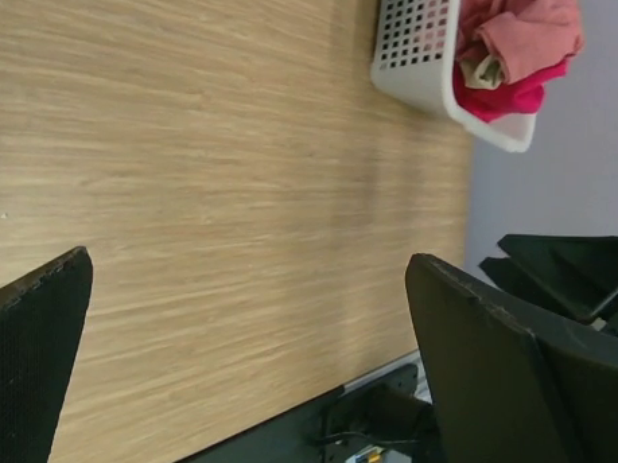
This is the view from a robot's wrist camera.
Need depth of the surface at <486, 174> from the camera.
83.0 centimetres
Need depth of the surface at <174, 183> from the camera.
37.5 centimetres
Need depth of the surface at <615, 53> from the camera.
71.8 centimetres
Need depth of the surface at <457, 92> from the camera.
56.9 centimetres
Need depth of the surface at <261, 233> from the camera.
45.6 centimetres
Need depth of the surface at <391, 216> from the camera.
63.2 centimetres
